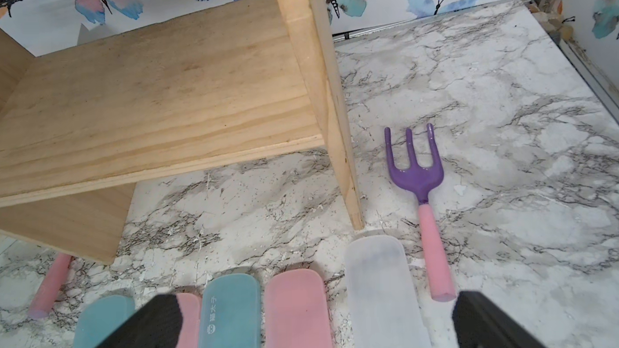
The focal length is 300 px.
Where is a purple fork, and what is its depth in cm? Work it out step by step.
Location: (416, 180)
Endpoints: (406, 129), (446, 301)
Size in pixels = sqrt((446 - 406)^2 + (301 - 129)^2) = 177 px
Real size ≈ 21.7 cm
Depth = focal length * real size / size in pixels = 300 * 21.7 / 177 = 36.8 cm
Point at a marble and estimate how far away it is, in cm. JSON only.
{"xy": [571, 237], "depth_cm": 33.4}
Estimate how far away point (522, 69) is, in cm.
46.0
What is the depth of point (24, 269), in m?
0.487
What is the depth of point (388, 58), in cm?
53.8
